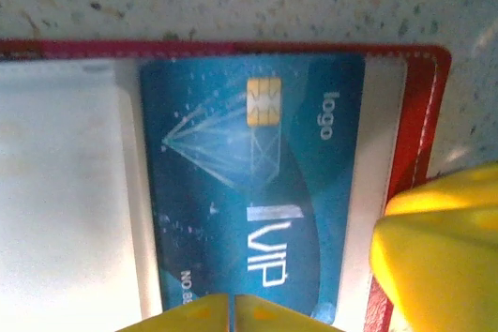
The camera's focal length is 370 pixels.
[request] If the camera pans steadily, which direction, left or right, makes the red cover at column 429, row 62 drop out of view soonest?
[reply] left
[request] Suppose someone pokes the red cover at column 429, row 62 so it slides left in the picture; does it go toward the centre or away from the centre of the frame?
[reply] toward the centre
